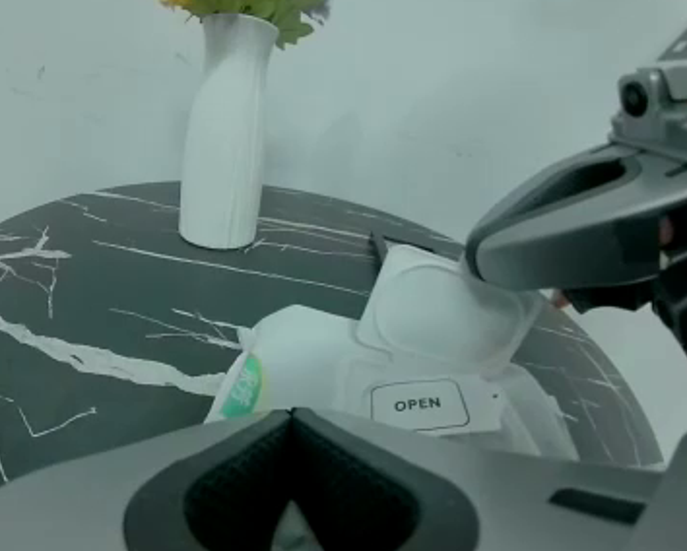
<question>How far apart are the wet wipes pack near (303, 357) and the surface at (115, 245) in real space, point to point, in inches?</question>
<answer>10.1 in</answer>
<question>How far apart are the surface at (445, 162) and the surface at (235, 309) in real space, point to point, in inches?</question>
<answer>21.5 in</answer>
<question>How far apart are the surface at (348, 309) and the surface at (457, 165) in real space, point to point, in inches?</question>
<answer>18.2 in</answer>
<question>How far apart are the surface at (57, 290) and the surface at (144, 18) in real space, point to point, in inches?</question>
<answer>18.6 in</answer>
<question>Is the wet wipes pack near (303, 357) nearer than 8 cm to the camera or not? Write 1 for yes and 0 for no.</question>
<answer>0</answer>
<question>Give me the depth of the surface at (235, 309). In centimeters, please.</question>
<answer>22.1 cm</answer>
